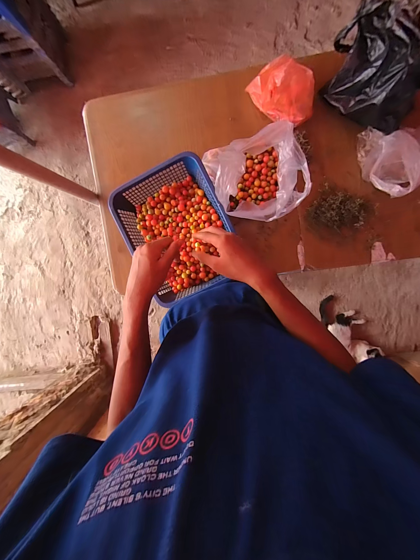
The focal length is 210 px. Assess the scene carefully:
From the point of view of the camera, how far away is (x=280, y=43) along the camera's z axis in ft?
4.366

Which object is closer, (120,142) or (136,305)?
(136,305)

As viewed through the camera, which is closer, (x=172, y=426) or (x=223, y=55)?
(x=172, y=426)

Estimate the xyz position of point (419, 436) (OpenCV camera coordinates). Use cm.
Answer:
(17.3, 12.9, 17.6)

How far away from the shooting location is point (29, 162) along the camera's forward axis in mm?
475

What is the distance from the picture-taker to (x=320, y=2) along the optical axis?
1303 mm

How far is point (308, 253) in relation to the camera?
2.119 ft

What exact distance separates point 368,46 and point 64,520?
920 millimetres

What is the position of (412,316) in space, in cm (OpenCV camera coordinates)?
(131.9, 23.9, 138.7)

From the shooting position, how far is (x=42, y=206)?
1.459 meters

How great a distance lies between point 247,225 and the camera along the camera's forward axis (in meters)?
0.660

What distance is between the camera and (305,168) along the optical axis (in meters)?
0.467

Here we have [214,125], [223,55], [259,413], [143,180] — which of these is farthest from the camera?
[223,55]

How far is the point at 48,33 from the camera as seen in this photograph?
47.12 inches

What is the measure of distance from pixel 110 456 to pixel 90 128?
32.96 inches

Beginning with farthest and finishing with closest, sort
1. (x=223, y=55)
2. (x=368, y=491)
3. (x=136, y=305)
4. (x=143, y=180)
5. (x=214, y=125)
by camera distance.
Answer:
1. (x=223, y=55)
2. (x=214, y=125)
3. (x=143, y=180)
4. (x=136, y=305)
5. (x=368, y=491)

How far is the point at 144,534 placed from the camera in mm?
130

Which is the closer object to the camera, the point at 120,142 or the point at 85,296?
the point at 120,142

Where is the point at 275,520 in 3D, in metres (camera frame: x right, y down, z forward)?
(0.039, 0.142, 0.126)

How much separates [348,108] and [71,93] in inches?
67.13

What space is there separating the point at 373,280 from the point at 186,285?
1.359 m

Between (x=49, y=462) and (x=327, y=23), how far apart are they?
2.241 meters

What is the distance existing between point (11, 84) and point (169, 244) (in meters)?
1.925
